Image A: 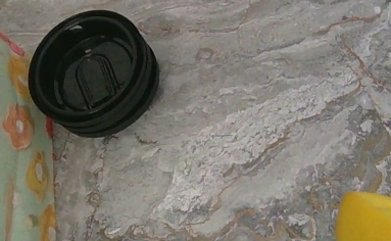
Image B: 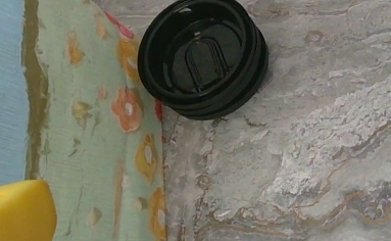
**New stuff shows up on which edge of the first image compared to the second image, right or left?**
right

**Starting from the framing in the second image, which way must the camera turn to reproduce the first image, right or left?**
right

